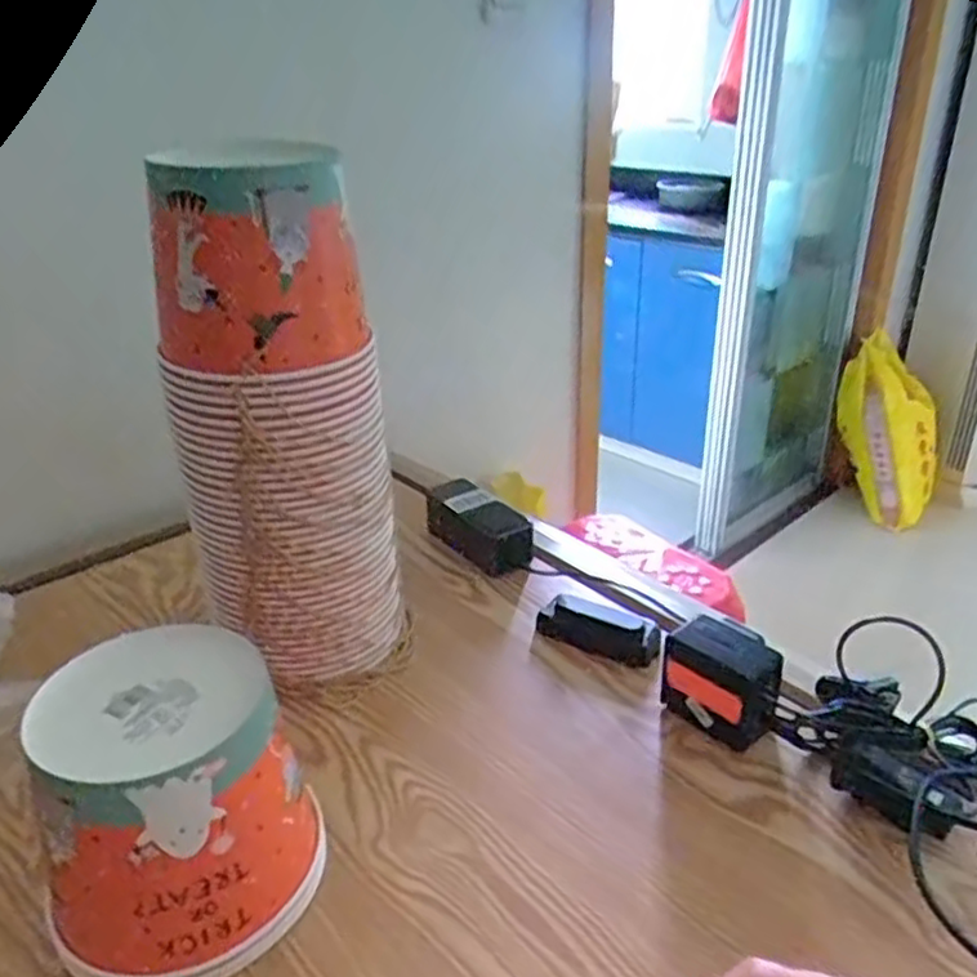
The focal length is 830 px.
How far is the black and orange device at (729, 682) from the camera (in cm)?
63.5
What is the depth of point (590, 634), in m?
0.74
